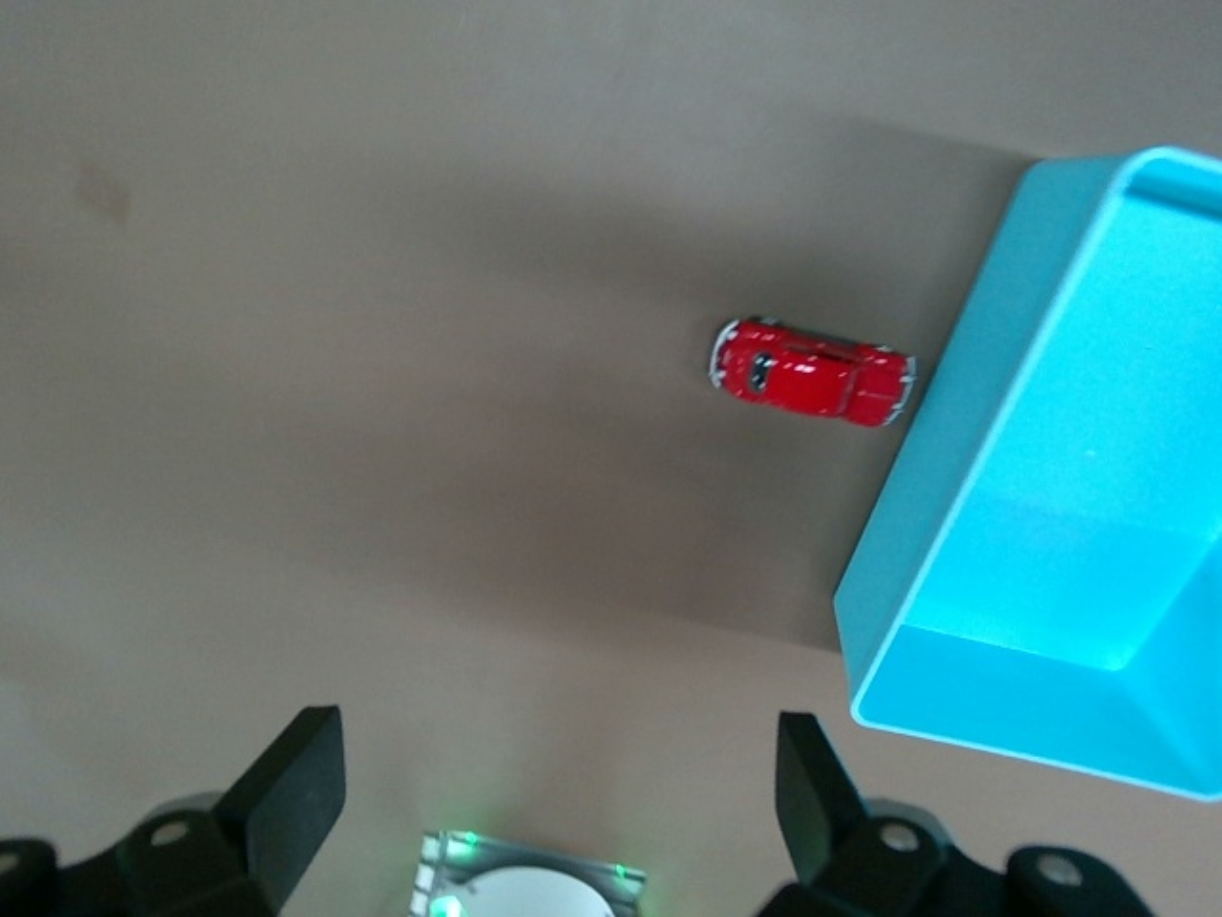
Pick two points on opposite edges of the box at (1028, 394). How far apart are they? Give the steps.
Real size ≈ 32.7 cm
Opposite edges: (1028, 172), (1028, 759)
Apparent size = 759 − 172 = 587 px
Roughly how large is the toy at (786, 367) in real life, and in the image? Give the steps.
Real size ≈ 11.3 cm
Opposite edges: (713, 350), (908, 396)
Apparent size = √((908 − 713)² + (396 − 350)²) = 200 px
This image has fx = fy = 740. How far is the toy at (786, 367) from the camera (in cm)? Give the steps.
Depth = focal length × real size ÷ apparent size = 740 × 11.3 ÷ 200 = 41.8 cm
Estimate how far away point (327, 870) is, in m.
0.667
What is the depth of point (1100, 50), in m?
0.362
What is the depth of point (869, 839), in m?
0.104
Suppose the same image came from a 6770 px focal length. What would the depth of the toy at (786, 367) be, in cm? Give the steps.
Depth = focal length × real size ÷ apparent size = 6770 × 11.3 ÷ 200 = 382.5 cm
